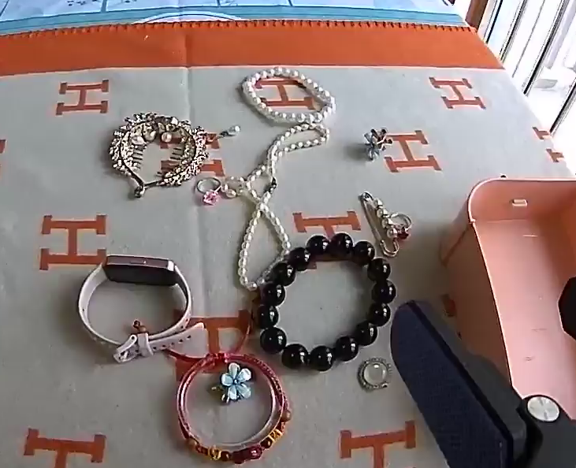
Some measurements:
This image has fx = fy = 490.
1. What is the distance between the camera and the surface at (87, 221)? A rough figure will do.
Around 31 centimeters.
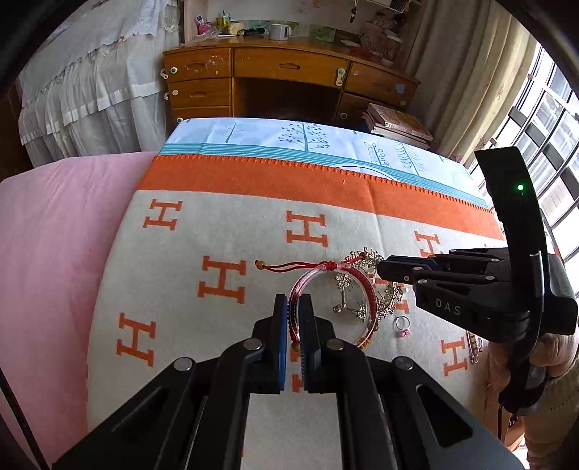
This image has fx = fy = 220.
2. What is the distance between the camera and the surface at (188, 192)? A rough figure will do.
Around 26 centimeters.
